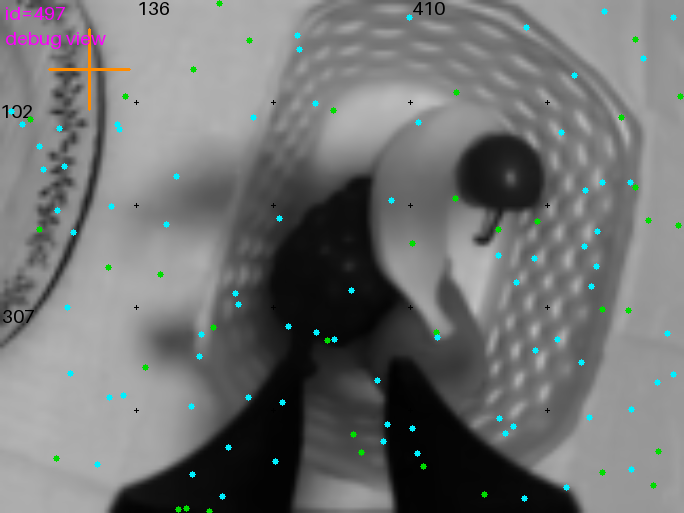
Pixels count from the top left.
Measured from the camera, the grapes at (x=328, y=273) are 25.1 centimeters away.
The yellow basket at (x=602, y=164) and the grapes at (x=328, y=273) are 15.3 centimeters apart.
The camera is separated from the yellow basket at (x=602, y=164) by 25.1 centimeters.
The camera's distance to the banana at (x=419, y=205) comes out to 24.0 centimeters.
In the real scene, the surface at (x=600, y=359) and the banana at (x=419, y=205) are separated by 11.1 centimeters, point to point.
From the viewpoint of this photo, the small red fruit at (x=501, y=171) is 27.1 centimeters away.
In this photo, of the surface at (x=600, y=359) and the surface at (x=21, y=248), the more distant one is the surface at (x=21, y=248).
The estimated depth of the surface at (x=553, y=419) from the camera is 22.9 centimeters.
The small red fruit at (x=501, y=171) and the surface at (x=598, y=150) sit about 5.4 centimeters from each other.
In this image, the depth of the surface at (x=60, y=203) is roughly 27.1 centimeters.
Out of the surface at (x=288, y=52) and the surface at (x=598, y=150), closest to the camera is the surface at (x=288, y=52).
